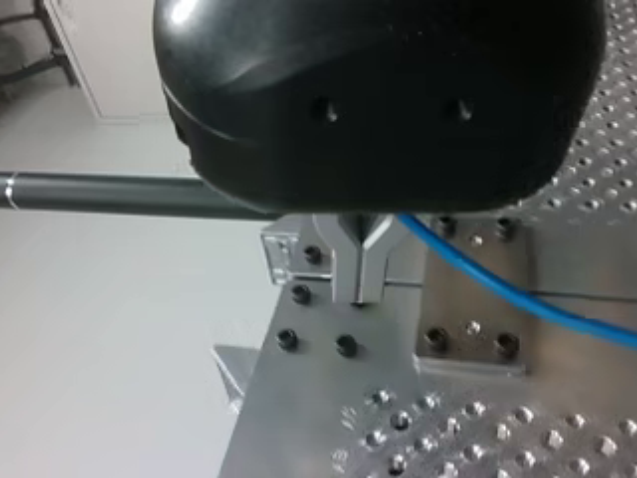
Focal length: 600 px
- relative depth the point at <128, 56> wrt the point at <345, 329>: 1.37 metres
- 3D dist the point at <319, 271> to the point at <345, 329>: 0.04 metres
- distance camera to the point at <319, 271>: 0.33 metres
- measured depth of the point at <20, 259>: 1.43 metres
- the point at <136, 82> distance from lens: 1.72 metres
- the point at <40, 96>/the point at <78, 160> closer to camera: The point at <78, 160>
